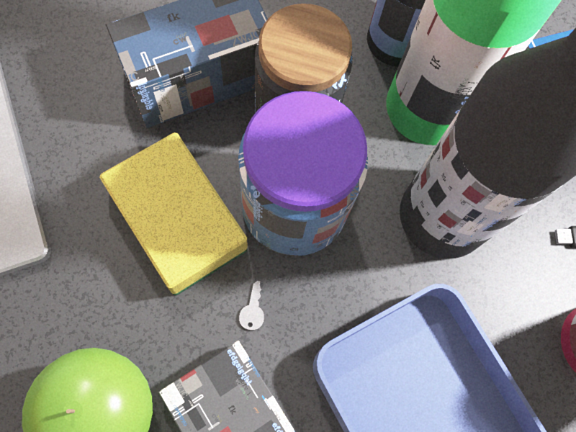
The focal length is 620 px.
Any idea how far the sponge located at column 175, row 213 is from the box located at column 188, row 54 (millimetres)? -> 122 mm
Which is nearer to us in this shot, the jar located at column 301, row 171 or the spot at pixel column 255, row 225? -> the jar located at column 301, row 171
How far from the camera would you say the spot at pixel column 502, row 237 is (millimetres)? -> 511 mm
